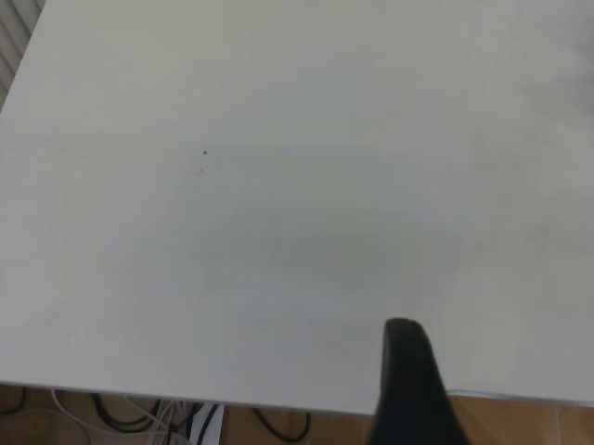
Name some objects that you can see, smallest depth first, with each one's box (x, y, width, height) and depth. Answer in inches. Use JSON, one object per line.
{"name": "black cable", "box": [91, 394, 70, 39], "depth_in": 58.5}
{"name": "white cable", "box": [153, 400, 21, 45], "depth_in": 58.7}

